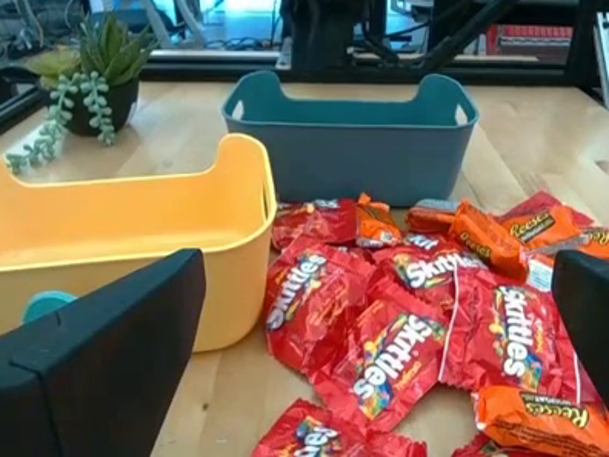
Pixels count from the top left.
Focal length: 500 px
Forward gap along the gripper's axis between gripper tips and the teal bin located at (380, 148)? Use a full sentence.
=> Moving straight along its axis, the tool tip reaches the level of the teal bin located at (380, 148) after 26.6 cm.
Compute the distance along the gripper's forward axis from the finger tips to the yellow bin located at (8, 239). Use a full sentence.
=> The forward distance from the fingertips along the gripper's pointing direction to the yellow bin located at (8, 239) is 21.0 cm.
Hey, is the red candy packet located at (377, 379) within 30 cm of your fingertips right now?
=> yes
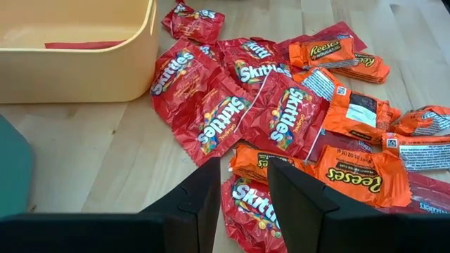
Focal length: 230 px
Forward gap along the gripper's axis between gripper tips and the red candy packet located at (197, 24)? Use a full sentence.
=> Moving straight along its axis, the tool tip reaches the level of the red candy packet located at (197, 24) after 21.7 cm.
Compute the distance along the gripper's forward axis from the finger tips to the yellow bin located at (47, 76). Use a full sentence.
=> The forward distance from the fingertips along the gripper's pointing direction to the yellow bin located at (47, 76) is 8.9 cm.
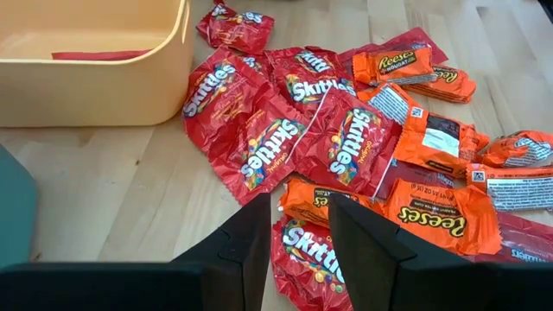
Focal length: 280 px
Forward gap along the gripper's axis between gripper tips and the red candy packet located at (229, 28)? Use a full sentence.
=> Moving straight along its axis, the tool tip reaches the level of the red candy packet located at (229, 28) after 21.8 cm.
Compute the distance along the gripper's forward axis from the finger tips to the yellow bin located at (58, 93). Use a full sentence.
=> The forward distance from the fingertips along the gripper's pointing direction to the yellow bin located at (58, 93) is 8.8 cm.
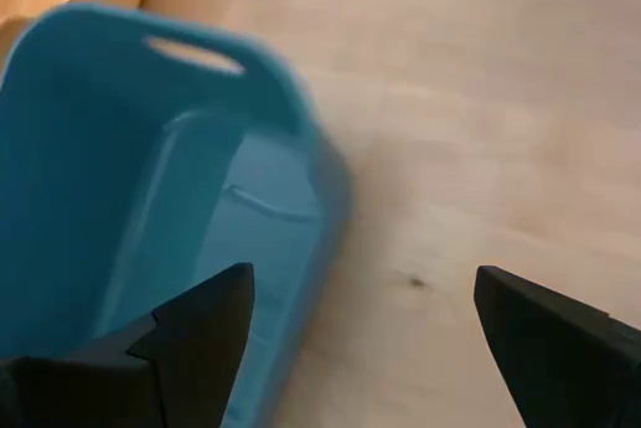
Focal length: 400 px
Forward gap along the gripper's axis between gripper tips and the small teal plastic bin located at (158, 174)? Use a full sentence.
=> Moving straight along its axis, the tool tip reaches the level of the small teal plastic bin located at (158, 174) after 11.5 cm.
